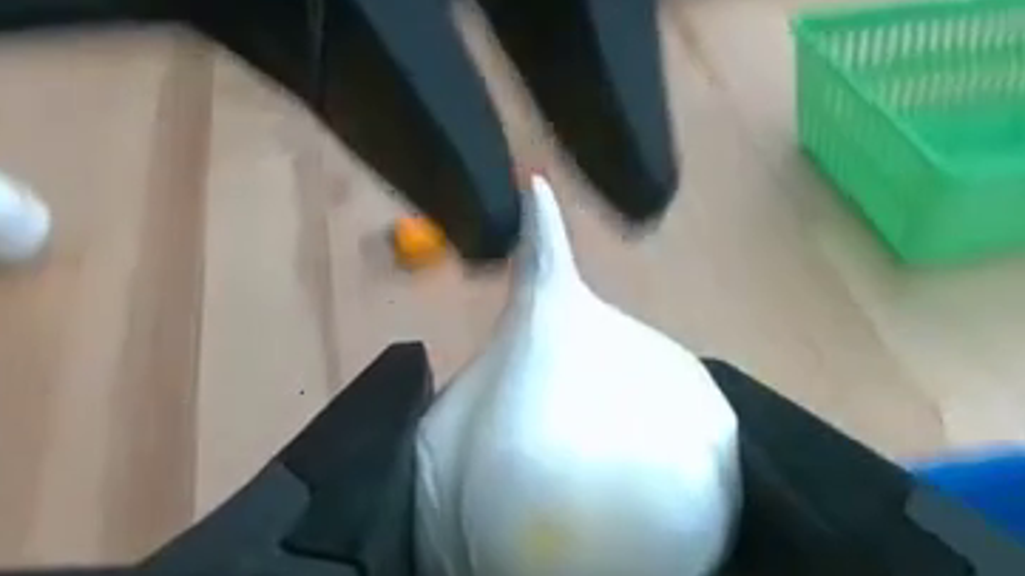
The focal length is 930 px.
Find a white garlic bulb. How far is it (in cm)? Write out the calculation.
Location: (569, 466)
Endpoints: (456, 375), (742, 501)
Size in pixels = √((742 − 456)² + (501 − 375)²) = 313 px
Actual size ≈ 2.8 cm
Depth = focal length × actual size ÷ size in pixels = 930 × 2.8 ÷ 313 = 8.3 cm
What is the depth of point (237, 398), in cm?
30.0
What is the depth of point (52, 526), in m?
0.265
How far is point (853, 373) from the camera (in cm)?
31.2
